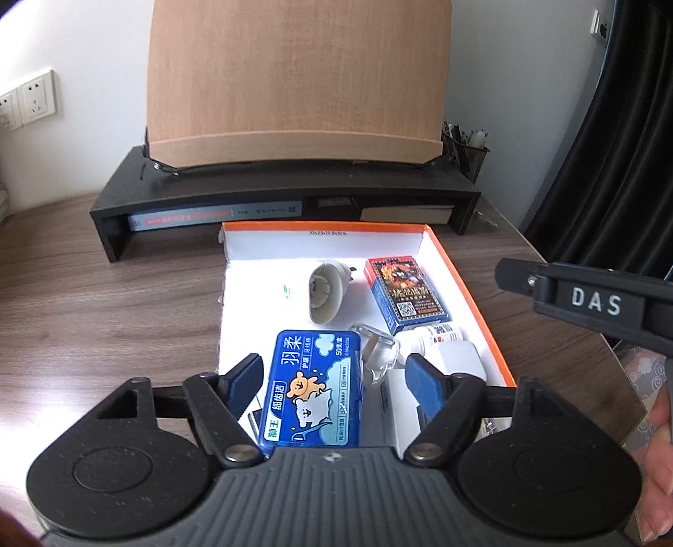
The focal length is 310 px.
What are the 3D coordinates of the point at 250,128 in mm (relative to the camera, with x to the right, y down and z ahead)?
(-99, -186, 326)

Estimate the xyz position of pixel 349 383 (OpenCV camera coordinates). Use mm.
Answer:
(9, 58, 185)

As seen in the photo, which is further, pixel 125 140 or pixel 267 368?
pixel 125 140

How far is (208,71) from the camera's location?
0.897 ft

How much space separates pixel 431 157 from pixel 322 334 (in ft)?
1.025

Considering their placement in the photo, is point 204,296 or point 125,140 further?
point 125,140

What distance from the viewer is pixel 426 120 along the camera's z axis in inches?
14.82

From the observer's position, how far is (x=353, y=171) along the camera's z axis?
1.194 ft

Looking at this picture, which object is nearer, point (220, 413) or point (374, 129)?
point (220, 413)

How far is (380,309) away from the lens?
1.010 ft

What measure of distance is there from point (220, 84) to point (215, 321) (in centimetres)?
26.5

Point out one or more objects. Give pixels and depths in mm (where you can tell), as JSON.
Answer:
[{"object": "blue floss tin", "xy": [313, 389], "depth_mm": 183}, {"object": "card deck", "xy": [404, 293], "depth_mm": 304}, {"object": "small white bottle", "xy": [429, 337], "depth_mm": 246}, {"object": "white charger", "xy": [461, 358], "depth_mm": 215}, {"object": "orange-rimmed white box", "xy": [471, 295]}, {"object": "white plug adapter", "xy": [326, 290], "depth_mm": 271}]

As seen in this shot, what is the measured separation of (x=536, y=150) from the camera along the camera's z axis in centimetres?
61.7

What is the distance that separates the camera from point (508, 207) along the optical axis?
0.741 meters

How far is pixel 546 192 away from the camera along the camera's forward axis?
27.96 inches

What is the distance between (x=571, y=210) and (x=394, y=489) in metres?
0.883

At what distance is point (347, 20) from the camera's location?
0.913 ft

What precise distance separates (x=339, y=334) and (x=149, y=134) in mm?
317
